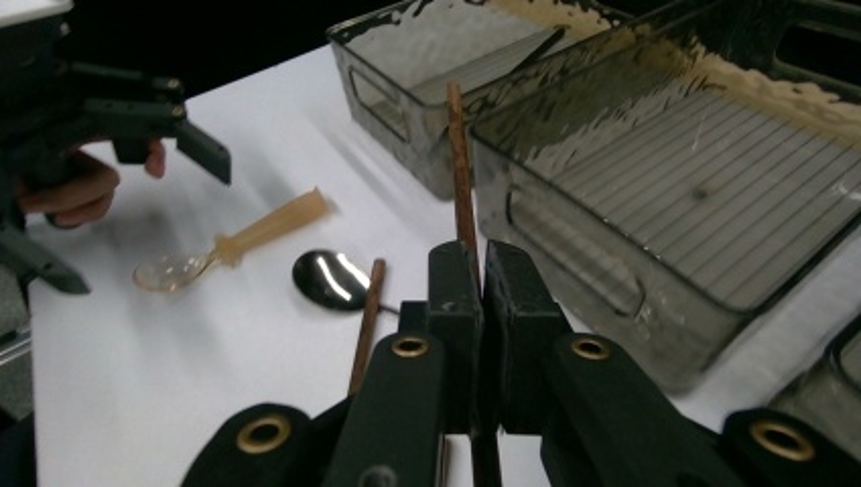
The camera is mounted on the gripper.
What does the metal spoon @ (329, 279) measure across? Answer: 4.3 cm
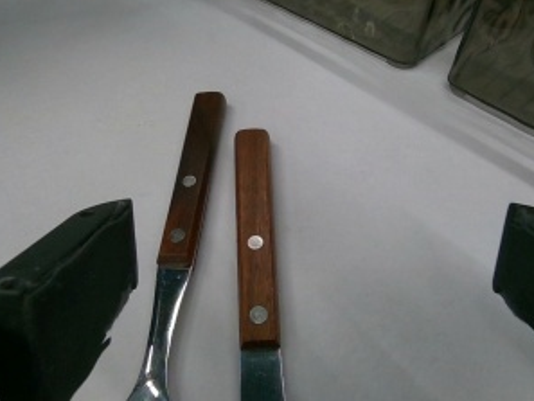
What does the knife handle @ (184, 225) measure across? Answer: 1.3 cm
